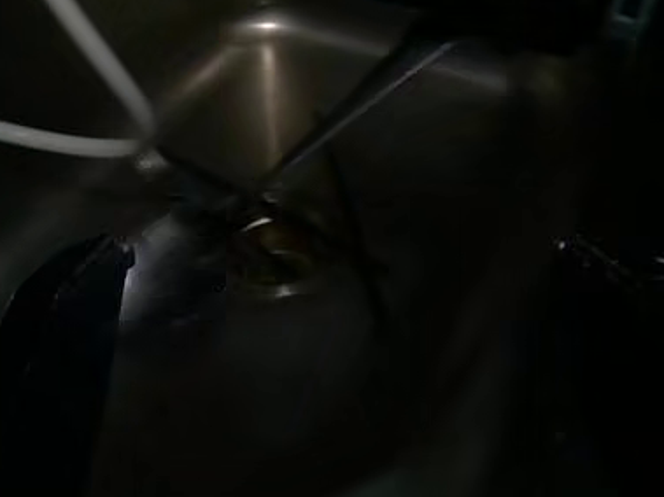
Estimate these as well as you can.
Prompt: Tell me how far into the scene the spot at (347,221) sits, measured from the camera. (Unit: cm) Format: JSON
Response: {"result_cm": 53.4}

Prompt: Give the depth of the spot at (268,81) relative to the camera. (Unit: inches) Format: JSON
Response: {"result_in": 25.1}

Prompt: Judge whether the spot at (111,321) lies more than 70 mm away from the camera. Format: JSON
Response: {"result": true}

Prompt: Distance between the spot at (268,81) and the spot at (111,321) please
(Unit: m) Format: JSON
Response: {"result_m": 0.563}

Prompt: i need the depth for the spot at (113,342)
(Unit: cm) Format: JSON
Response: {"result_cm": 10.0}

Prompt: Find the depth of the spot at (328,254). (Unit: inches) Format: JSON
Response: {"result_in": 20.3}

